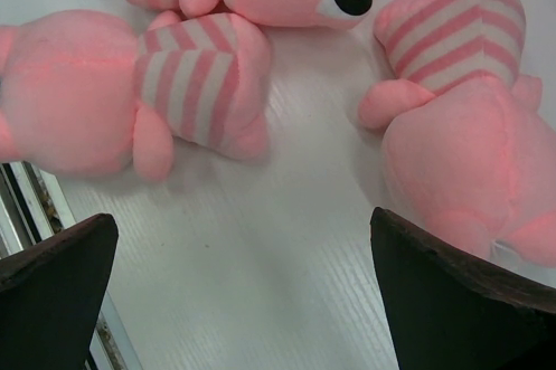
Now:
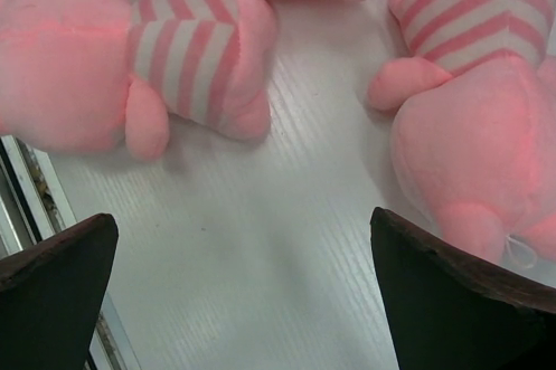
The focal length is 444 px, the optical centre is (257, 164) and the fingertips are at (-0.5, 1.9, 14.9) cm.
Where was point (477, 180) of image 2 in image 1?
[462, 189]
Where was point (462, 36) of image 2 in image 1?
[442, 59]
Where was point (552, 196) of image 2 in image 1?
[531, 202]
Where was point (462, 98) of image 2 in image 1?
[445, 115]
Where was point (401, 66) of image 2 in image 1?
[387, 87]
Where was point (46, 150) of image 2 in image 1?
[56, 173]
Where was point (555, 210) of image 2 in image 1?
[535, 215]
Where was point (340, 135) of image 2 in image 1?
[334, 153]
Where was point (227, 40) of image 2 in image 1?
[227, 68]
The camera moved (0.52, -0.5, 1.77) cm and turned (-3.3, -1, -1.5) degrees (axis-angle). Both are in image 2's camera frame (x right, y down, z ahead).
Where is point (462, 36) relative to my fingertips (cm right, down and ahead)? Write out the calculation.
In image 1: (442, 59)
Lens distortion: small
Corrected for the turn = (442, 59) rotated by (3.3, 1, 1.5) degrees = (457, 36)
Disparity in x = 457 - 462 = -5 px, too small to triangulate
Depth: about 25.0 cm
Right of the camera: about 11.7 cm
Down from the camera: about -7.3 cm
Offset = (right, down, depth) - fingertips = (11.7, -7.3, 25.0) - (-0.5, 1.9, 14.9) = (12.2, -9.2, 10.1) cm
Is that point where the fingertips would close? no
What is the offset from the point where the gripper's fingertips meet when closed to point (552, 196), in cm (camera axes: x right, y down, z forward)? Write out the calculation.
In image 1: (531, 202)
Lens distortion: small
Corrected for the turn = (531, 202) rotated by (3.3, 1, 1.5) degrees = (540, 184)
Disparity in x = 540 - 552 = -12 px
Pixels from centre = 540 - 257 = 283 px
Depth = (focal length * move right - pixels from centre * move ahead) / disparity = (444 * 0.52 - 283 * 1.77) / (-12) = (230.88 - 500.91) / (-12) = -270.03 / (-12) = 22.5 cm
Right of the camera: about 15.1 cm
Down from the camera: about 1.6 cm
Offset = (right, down, depth) - fingertips = (15.1, 1.6, 22.5) - (-0.5, 1.9, 14.9) = (15.6, -0.3, 7.6) cm
Is that point where the fingertips would close? no
